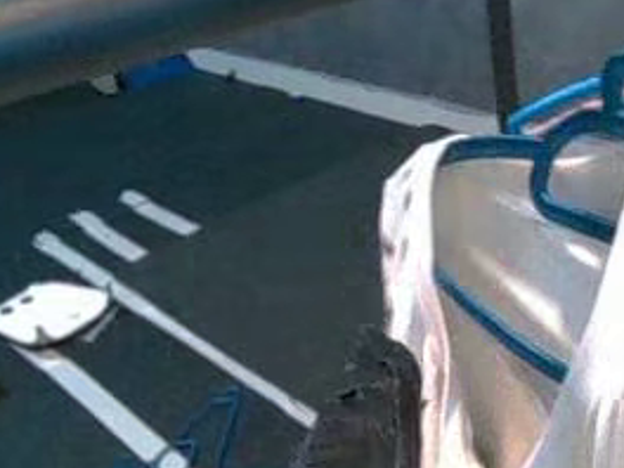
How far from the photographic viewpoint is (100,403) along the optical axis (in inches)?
61.21

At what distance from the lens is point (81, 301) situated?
180.1 centimetres

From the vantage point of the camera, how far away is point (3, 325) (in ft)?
5.806

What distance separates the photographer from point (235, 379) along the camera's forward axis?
5.092ft

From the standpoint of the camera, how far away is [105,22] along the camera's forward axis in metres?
0.203

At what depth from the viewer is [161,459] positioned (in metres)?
1.411
